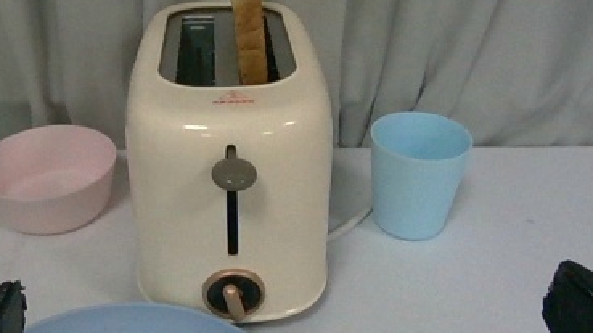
blue cup (x, y)	420,172
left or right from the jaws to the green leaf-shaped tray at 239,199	Not in this picture.
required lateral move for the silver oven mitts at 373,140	Not in this picture.
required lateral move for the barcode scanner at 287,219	Not found.
